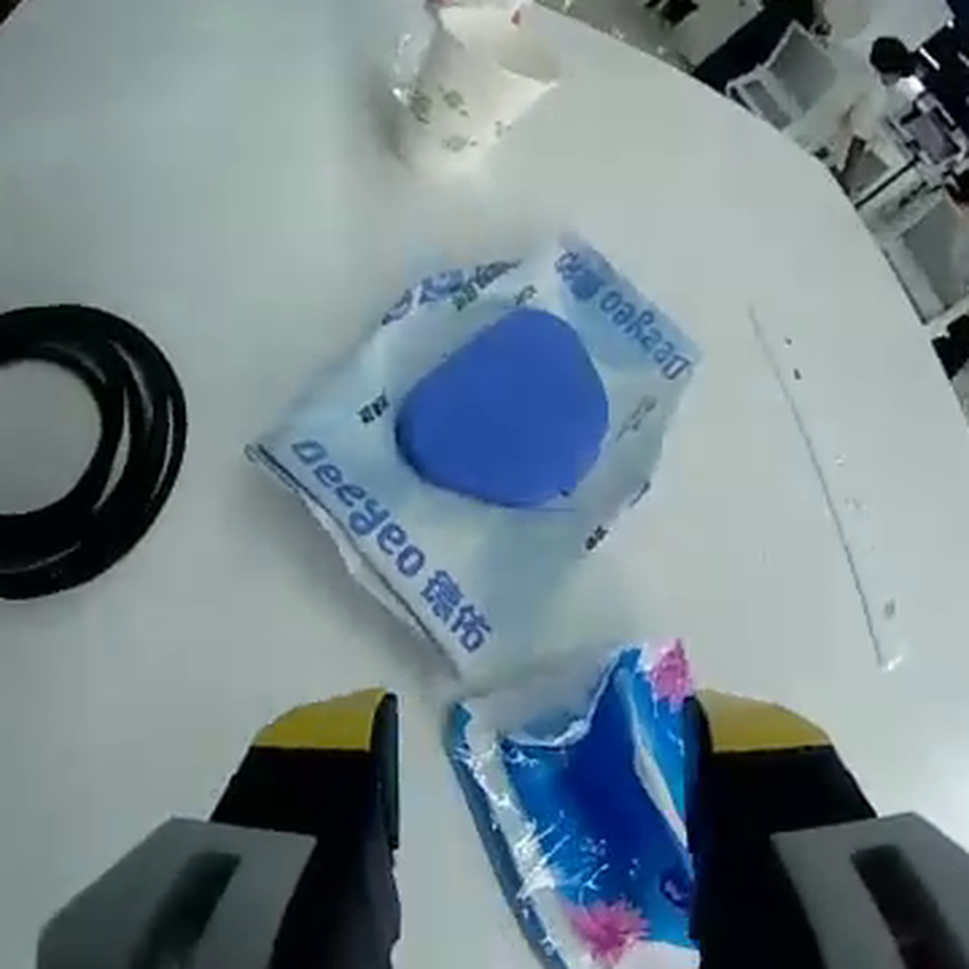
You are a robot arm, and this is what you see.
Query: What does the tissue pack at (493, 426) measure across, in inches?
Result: 5.0 inches
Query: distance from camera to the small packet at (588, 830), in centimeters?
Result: 17.2 centimeters
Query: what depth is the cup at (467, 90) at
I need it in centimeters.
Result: 23.5 centimeters
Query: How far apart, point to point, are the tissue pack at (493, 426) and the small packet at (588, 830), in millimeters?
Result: 160 millimeters
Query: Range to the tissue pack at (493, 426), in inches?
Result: 8.9 inches
